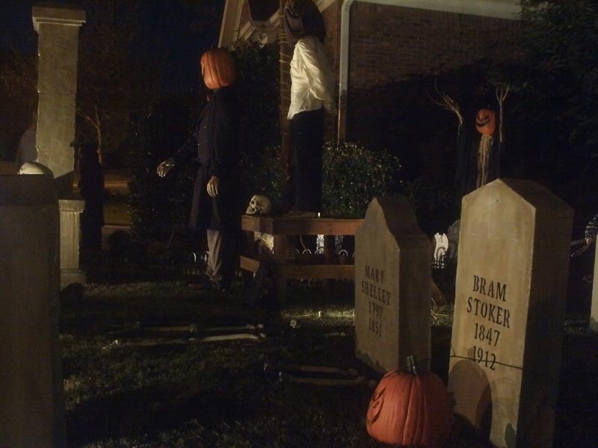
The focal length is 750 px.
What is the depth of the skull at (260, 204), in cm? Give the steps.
Endpoints: (246, 209), (271, 209)
Real size ≈ 27.5 cm
Size in the image = 271 - 246 = 25 px
Distance = focal length * real size / size in the image = 750 * 27.5 / 25 = 825.0 cm
